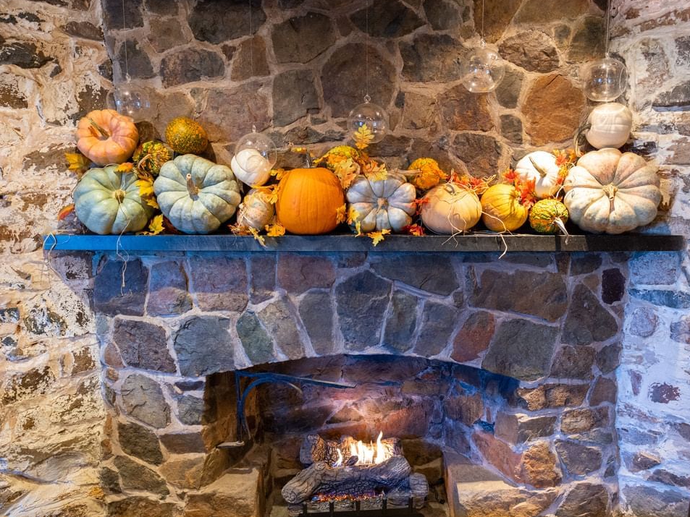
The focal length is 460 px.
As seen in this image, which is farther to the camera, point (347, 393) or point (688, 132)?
point (347, 393)

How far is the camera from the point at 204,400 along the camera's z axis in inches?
99.3

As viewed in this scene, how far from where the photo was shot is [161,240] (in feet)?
7.30

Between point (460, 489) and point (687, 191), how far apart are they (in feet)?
6.33

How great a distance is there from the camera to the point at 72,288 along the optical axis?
2.52 m

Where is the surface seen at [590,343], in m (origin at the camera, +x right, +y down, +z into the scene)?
(1.31, 0.46, 2.43)

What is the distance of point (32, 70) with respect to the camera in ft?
7.81

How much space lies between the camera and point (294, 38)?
2.48 meters

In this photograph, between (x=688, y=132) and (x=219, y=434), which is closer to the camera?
(x=688, y=132)

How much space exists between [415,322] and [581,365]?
93cm

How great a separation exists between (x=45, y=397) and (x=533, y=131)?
299cm

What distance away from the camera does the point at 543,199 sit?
2.21 m

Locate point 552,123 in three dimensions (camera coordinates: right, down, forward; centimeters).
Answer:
(111, -73, 245)

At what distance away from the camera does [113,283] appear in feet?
8.17

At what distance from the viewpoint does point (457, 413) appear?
2.92 m

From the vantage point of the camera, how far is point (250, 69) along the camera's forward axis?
2.49 meters

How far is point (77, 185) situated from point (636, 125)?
286 cm

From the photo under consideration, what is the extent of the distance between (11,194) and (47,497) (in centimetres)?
162

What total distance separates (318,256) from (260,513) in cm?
154

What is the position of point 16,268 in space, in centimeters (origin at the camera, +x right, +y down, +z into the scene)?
(-170, 5, 239)

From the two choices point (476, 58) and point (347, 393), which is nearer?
point (476, 58)
